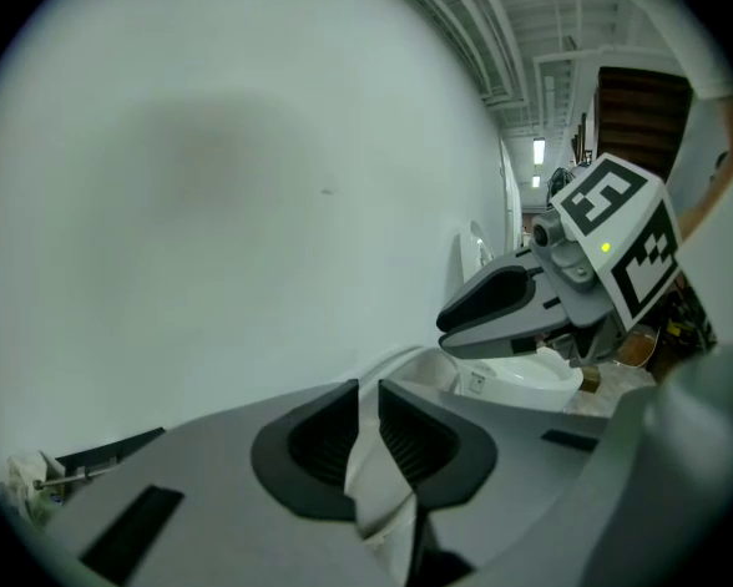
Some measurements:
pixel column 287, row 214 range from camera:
308 mm
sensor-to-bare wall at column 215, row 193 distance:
219 mm
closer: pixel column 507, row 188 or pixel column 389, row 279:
pixel column 389, row 279
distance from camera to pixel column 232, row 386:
277 mm
